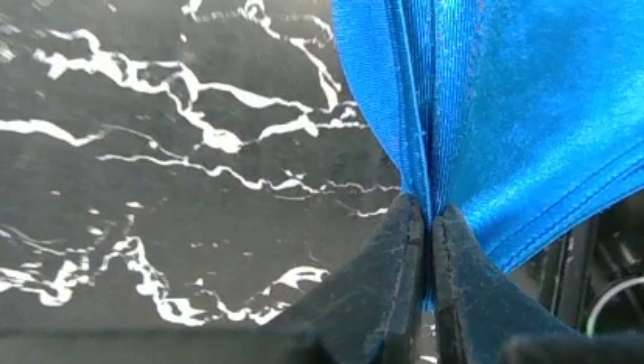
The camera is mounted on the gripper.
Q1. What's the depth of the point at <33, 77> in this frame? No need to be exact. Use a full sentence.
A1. The camera is separated from the point at <33, 77> by 0.39 m.

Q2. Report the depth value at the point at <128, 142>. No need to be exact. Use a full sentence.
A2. The depth of the point at <128, 142> is 0.39 m.

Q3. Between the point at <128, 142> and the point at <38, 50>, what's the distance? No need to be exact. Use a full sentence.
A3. The segment joining the point at <128, 142> and the point at <38, 50> has a length of 0.07 m.

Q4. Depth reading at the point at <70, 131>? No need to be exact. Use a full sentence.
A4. The distance between the lens and the point at <70, 131> is 0.39 m.

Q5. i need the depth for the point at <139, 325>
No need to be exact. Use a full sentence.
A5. The camera sees the point at <139, 325> at a depth of 0.42 m.

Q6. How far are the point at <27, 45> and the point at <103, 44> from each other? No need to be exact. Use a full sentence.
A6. Between the point at <27, 45> and the point at <103, 44>, the distance is 0.04 m.

